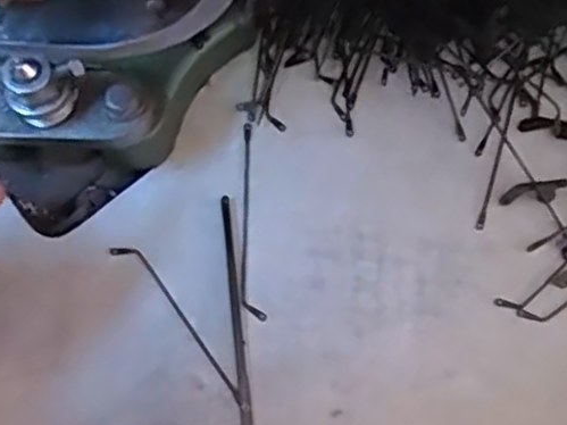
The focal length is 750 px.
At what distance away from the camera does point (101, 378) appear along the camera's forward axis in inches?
11.61

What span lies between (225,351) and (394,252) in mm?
80

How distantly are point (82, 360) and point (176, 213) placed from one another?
7.2 cm

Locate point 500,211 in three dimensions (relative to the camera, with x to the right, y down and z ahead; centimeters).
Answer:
(9.1, 0.0, 31.5)

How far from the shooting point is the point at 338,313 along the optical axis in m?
0.301

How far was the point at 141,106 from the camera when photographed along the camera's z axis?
29.4 centimetres

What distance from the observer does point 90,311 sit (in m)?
0.307

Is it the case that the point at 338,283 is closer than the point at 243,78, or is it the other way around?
the point at 338,283

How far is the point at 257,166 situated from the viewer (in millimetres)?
326

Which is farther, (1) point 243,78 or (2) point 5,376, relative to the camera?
(1) point 243,78

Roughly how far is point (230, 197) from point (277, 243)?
29 millimetres

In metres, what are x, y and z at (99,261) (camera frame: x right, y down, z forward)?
(-0.077, 0.021, 0.313)

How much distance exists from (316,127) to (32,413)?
16.6 centimetres

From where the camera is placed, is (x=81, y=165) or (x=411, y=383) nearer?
(x=411, y=383)

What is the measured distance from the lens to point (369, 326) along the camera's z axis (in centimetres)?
29.8

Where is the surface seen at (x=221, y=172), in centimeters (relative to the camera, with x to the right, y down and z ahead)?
(-2.7, -1.7, 32.4)

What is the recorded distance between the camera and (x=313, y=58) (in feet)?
1.123

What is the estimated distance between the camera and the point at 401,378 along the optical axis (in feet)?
0.956

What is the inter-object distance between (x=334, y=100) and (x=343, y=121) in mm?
11

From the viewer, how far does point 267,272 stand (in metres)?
0.309

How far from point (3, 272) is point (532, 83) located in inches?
9.51
